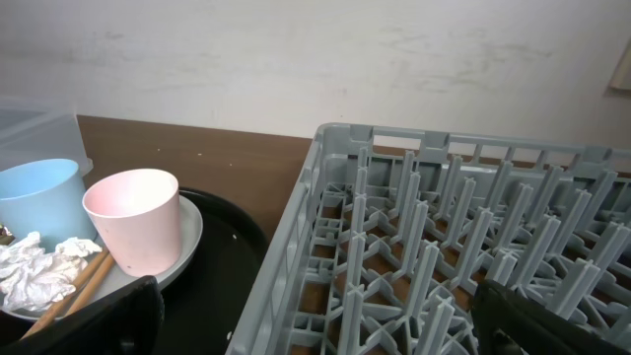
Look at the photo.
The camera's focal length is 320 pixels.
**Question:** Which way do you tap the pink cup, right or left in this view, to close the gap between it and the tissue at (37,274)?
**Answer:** left

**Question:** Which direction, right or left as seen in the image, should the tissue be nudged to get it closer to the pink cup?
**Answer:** right

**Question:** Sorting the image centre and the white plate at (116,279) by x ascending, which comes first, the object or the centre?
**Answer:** the object

